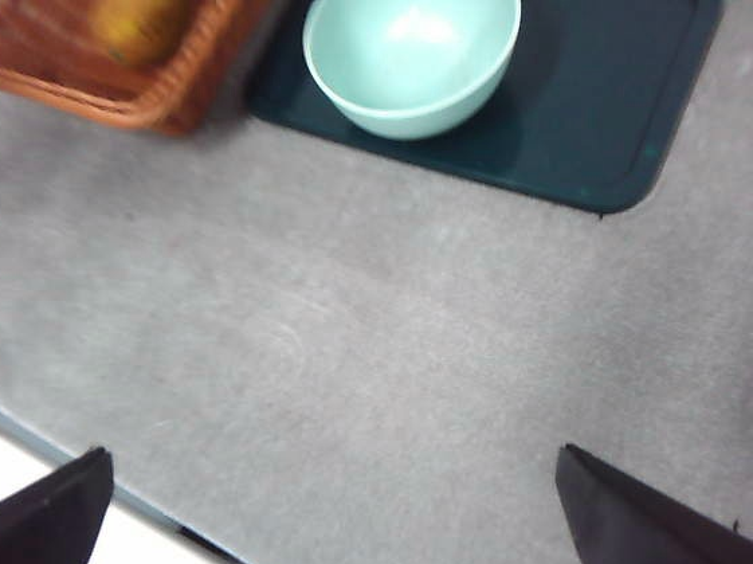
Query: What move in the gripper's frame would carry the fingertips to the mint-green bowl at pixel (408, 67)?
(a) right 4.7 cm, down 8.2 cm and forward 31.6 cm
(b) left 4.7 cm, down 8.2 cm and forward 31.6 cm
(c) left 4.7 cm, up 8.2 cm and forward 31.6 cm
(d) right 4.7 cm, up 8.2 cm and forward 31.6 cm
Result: (d)
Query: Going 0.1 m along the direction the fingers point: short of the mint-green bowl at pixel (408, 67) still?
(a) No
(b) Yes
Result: (b)
